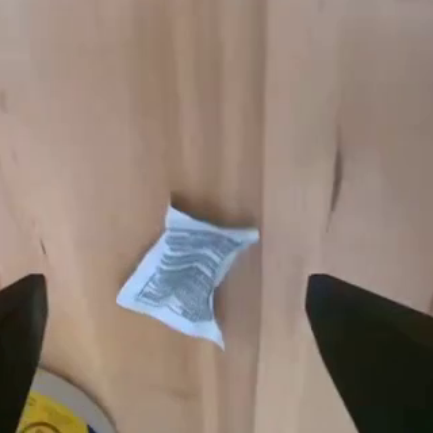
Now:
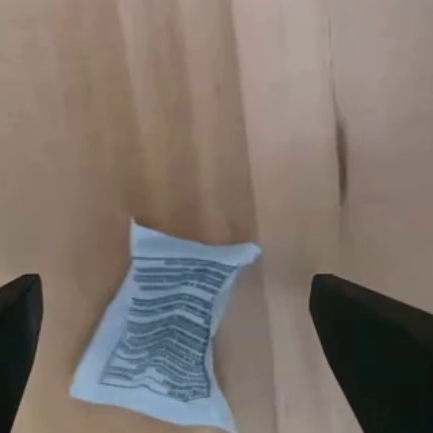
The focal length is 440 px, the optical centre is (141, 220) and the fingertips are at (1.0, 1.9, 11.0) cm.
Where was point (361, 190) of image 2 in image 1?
[348, 206]
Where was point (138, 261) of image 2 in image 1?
[169, 231]
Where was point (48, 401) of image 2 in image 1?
[100, 300]
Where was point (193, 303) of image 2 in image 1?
[207, 261]
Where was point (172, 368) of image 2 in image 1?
[186, 300]
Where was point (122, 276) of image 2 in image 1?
[158, 236]
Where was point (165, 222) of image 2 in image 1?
[194, 206]
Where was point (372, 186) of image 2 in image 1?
[358, 203]
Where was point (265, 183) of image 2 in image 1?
[273, 189]
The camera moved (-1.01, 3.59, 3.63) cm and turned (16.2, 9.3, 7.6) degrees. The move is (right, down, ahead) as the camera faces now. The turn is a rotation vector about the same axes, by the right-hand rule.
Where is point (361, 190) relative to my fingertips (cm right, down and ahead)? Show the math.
Match in image 1: (348, 206)
Lens distortion: small
With the camera's turn undone = (348, 206) rotated by (-16.2, -9.3, -7.6) degrees = (274, 308)
Parallax in y = 308 - 190 = 118 px
Pixels from centre = 308 - 220 = 88 px
Depth = (focal length * move down - pixels from centre * move ahead) / parallax = (440 * 3.59 - 88 * 3.63) / 118 = (1579.6 - 319.44) / 118 = 1260.16 / 118 = 10.7 cm
Right of the camera = (x - centre x) * depth / focal length = (361 - 141) * 10.7 / 440 = 5.3 cm
Down from the camera = (y - centre y) * depth / focal length = (190 - 220) * 10.7 / 440 = -0.7 cm
Offset = (right, down, depth) - fingertips = (5.3, -0.7, 10.7) - (1.0, 1.9, 11.0) = (4.3, -2.6, -0.3) cm
Between the fingers? no
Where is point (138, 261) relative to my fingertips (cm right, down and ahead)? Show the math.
Match in image 1: (169, 231)
Lens distortion: small
With the camera's turn undone = (169, 231) rotated by (-16.2, -9.3, -7.6) degrees = (107, 361)
Parallax in y = 361 - 261 = 100 px
Pixels from centre = 361 - 220 = 141 px
Depth = (focal length * move down - pixels from centre * move ahead) / parallax = (440 * 3.59 - 141 * 3.63) / 100 = (1579.6 - 511.83) / 100 = 1067.77 / 100 = 10.7 cm
Right of the camera = (x - centre x) * depth / focal length = (138 - 141) * 10.7 / 440 = -0.1 cm
Down from the camera = (y - centre y) * depth / focal length = (261 - 220) * 10.7 / 440 = 1.0 cm
Offset = (right, down, depth) - fingertips = (-0.1, 1.0, 10.7) - (1.0, 1.9, 11.0) = (-1.1, -0.9, -0.3) cm
Between the fingers? yes
